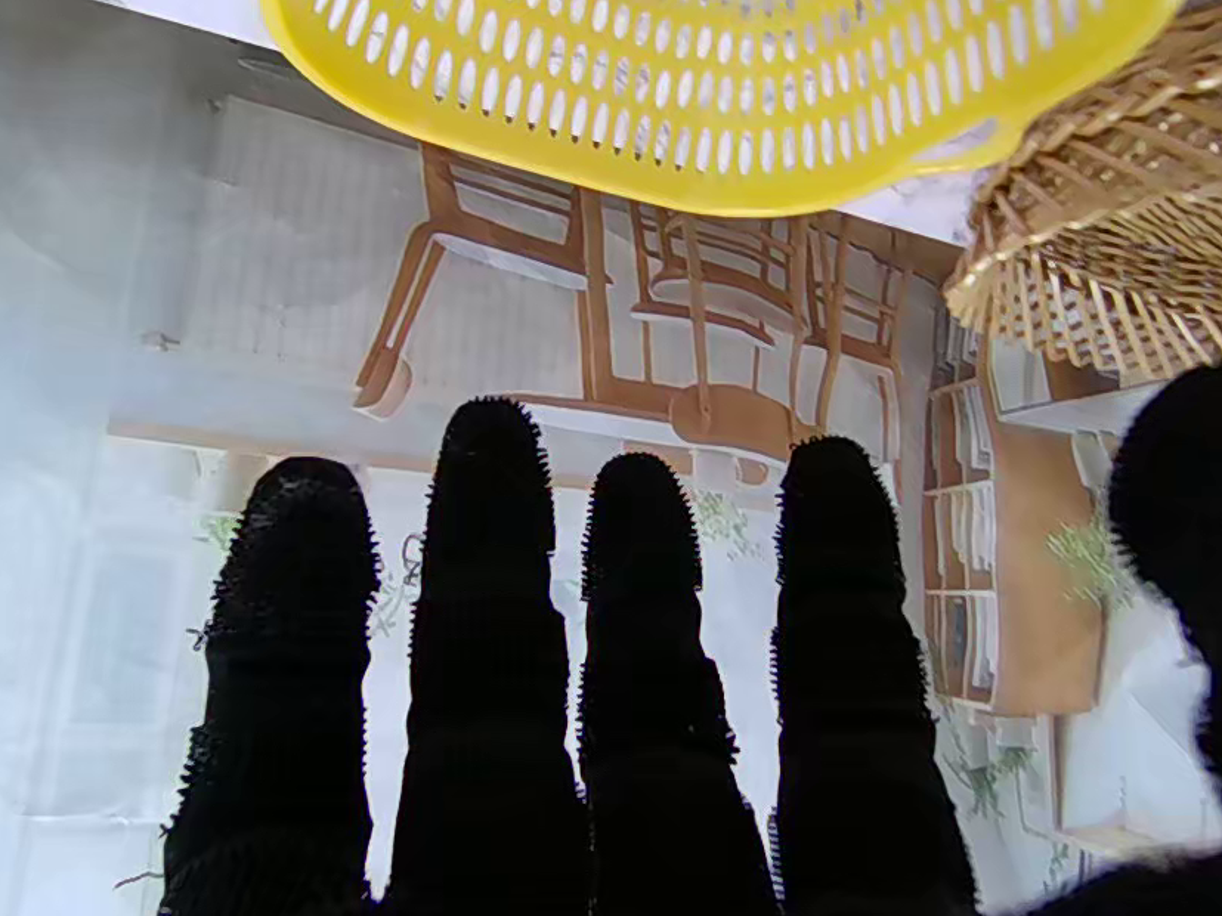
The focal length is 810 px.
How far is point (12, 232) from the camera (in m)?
0.474
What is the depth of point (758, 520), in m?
0.696
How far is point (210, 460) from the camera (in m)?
0.503
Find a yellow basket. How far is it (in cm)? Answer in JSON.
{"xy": [828, 53], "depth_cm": 23.2}
